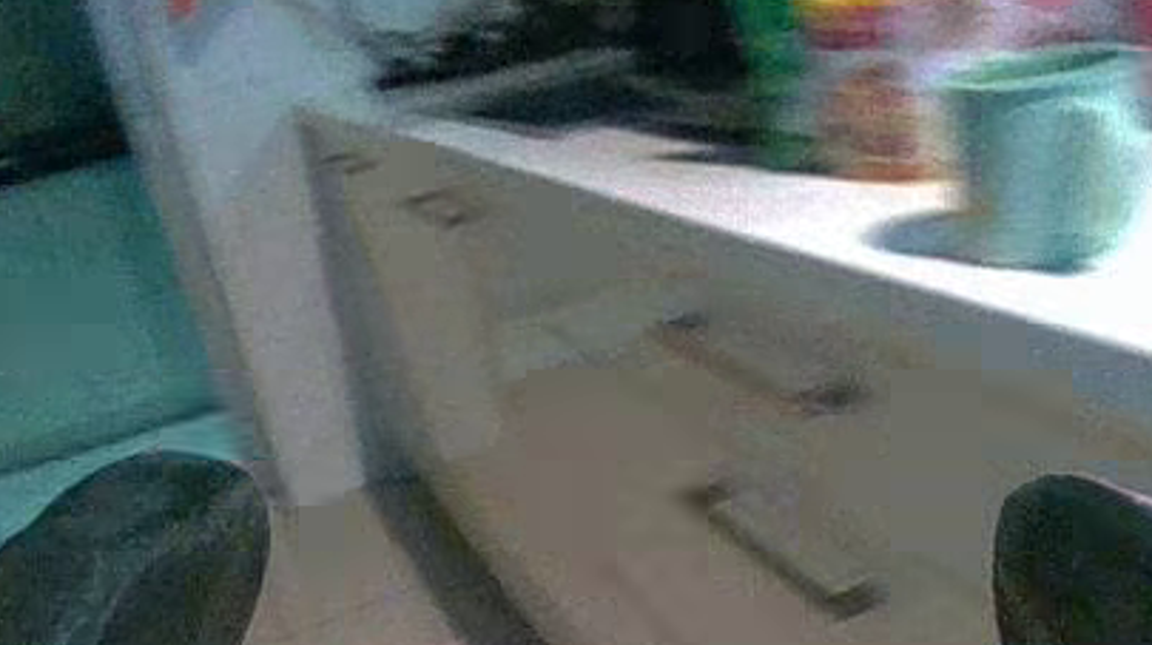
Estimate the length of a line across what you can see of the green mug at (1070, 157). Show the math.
Physical size ~ 7.6 cm
Opposite edges: (957, 157), (1150, 157)
Size in the image = 1150 - 957 = 193 px
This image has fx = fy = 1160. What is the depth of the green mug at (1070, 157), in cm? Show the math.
Distance from the camera = focal length * physical size / size in the image = 1160 * 7.6 / 193 = 45.7 cm
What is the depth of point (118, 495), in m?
0.085
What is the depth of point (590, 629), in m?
1.201
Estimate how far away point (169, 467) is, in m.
0.091
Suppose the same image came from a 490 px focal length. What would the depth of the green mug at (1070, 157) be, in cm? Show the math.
Distance from the camera = focal length * physical size / size in the image = 490 * 7.6 / 193 = 19.3 cm
